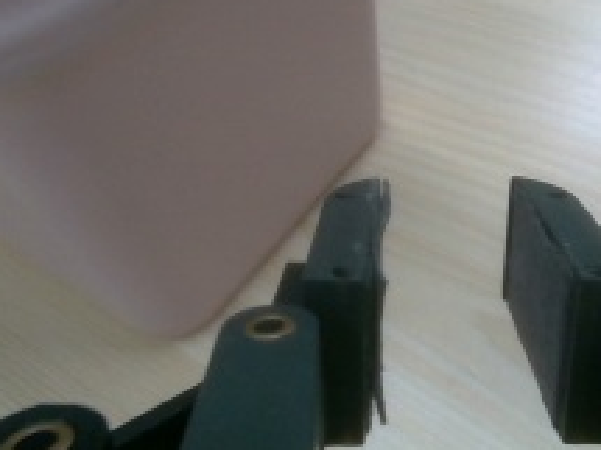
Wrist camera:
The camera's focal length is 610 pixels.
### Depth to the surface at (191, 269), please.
Estimated at 0.21 m.

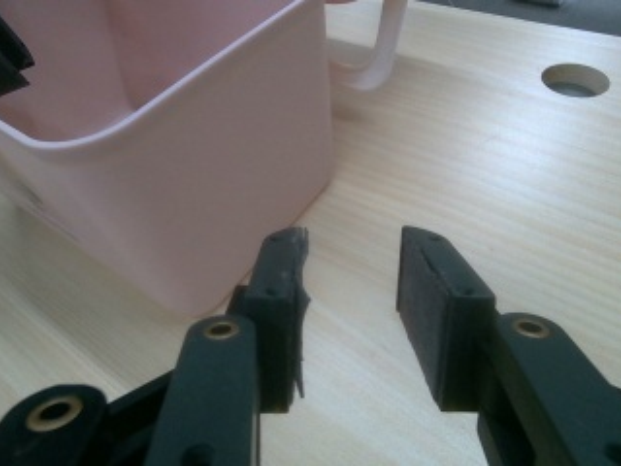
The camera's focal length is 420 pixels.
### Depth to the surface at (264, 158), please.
Estimated at 0.21 m.

